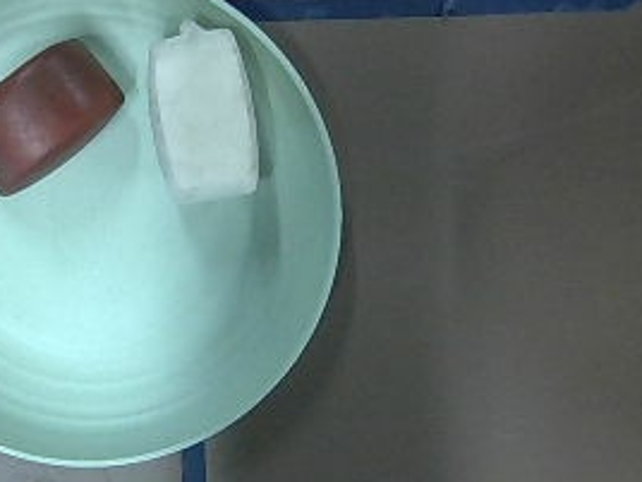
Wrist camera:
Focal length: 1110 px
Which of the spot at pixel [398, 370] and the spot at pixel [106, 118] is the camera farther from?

the spot at pixel [398, 370]

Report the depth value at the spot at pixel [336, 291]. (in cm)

approximately 46.6 centimeters

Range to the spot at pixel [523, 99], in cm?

approximately 46.3 centimeters

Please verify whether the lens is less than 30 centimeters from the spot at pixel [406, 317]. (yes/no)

no

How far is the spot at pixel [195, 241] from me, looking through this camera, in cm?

approximately 45.0 centimeters

